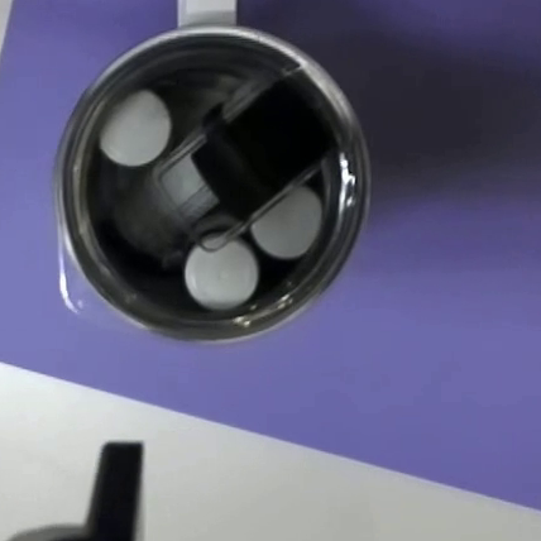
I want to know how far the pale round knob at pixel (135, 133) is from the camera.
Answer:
About 0.251 meters from the camera.
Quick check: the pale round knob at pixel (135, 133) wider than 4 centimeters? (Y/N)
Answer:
N
